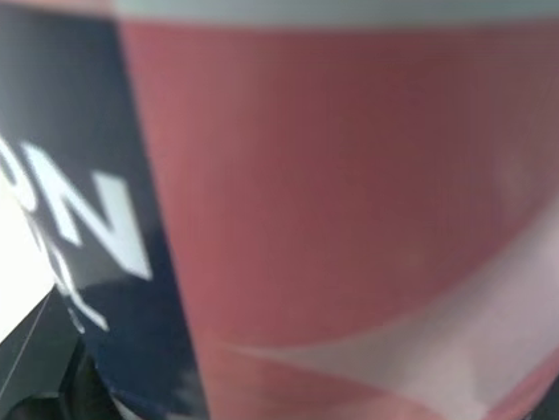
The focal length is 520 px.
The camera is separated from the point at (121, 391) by 5.9 centimeters.
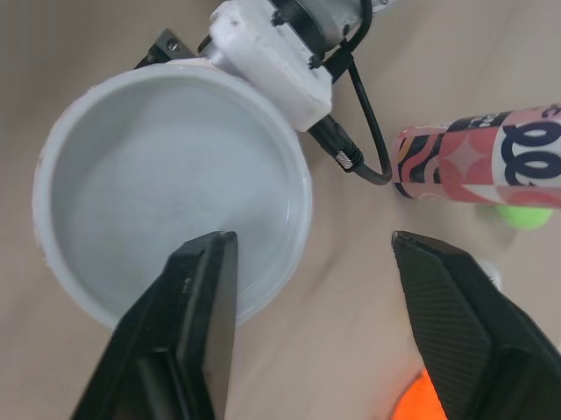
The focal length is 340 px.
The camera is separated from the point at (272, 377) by 26.2 centimeters.
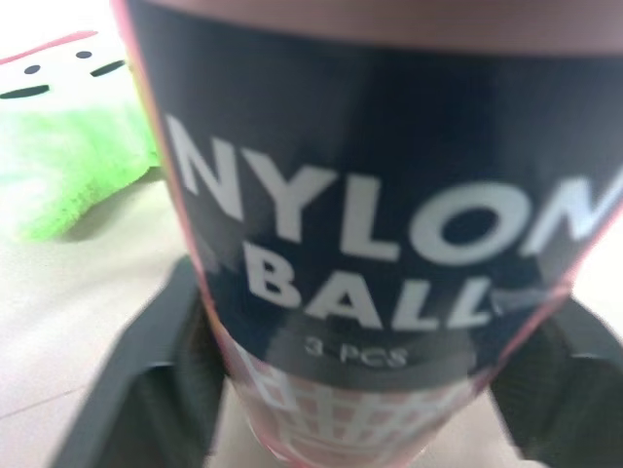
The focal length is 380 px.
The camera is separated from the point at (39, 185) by 12.3 centimeters.
